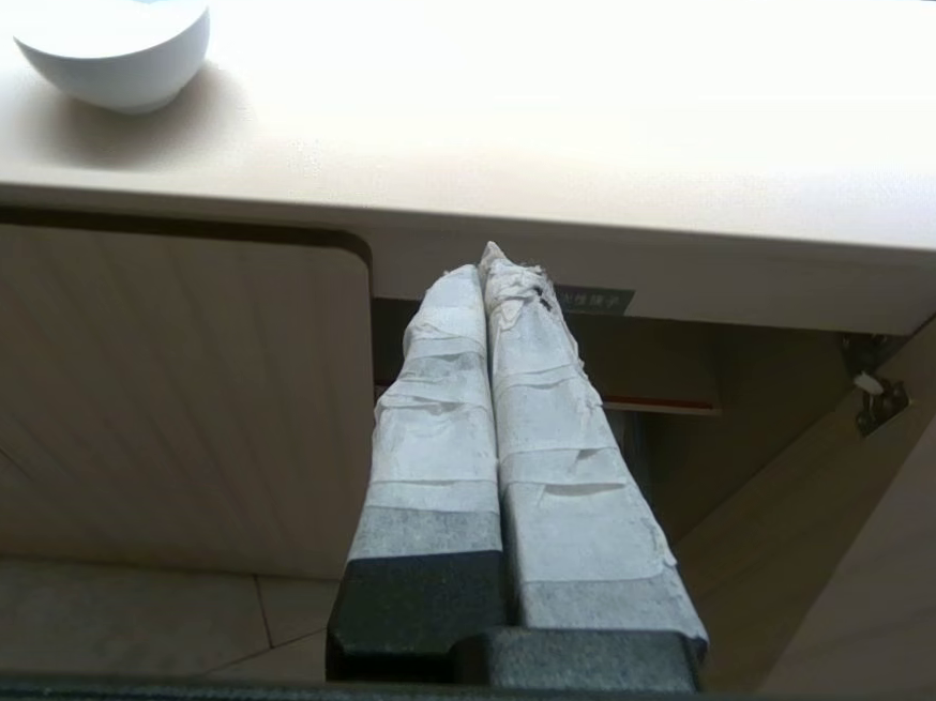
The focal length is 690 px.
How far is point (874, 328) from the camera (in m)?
0.497
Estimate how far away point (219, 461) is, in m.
0.727
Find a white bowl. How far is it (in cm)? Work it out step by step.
Location: (111, 32)
Edge pixels: (19, 15), (207, 44)
Span in pixels = √((207 − 19)² + (44 − 15)²) = 190 px
Physical span ≈ 11.2 cm
Depth = focal length × physical span ÷ span in pixels = 690 × 11.2 ÷ 190 = 40.7 cm
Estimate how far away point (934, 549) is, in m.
0.488
